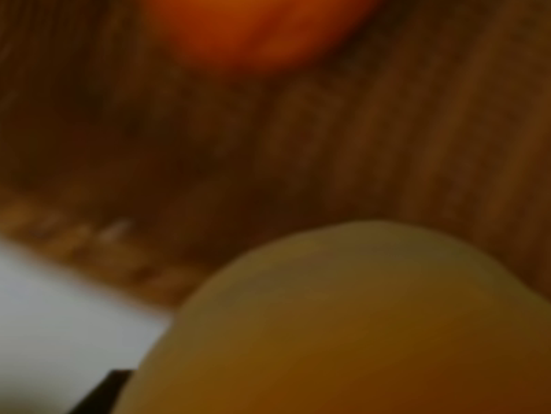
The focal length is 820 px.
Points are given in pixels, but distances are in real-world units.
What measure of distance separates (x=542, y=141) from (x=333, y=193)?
70 millimetres

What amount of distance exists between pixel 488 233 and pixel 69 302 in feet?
0.45

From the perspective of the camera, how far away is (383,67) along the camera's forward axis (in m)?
0.26

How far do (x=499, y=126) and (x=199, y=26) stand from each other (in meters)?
0.10

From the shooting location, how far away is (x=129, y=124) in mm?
265

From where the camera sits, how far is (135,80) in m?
0.27

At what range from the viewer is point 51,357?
27.8 cm

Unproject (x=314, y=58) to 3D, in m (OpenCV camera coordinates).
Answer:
(0.012, -0.046, 0.253)

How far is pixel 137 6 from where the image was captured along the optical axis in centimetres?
26.8

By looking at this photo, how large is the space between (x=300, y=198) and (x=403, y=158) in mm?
35

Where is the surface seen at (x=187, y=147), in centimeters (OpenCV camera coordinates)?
(-2.8, -1.9, 26.4)

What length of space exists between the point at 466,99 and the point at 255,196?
7.5 centimetres

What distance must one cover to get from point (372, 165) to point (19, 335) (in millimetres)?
127

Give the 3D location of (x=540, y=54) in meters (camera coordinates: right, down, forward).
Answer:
(0.087, -0.050, 0.267)

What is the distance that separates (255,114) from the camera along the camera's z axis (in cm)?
26.5

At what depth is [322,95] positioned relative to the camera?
264mm

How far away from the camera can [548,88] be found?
266mm

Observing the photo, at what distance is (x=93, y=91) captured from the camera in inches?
10.49
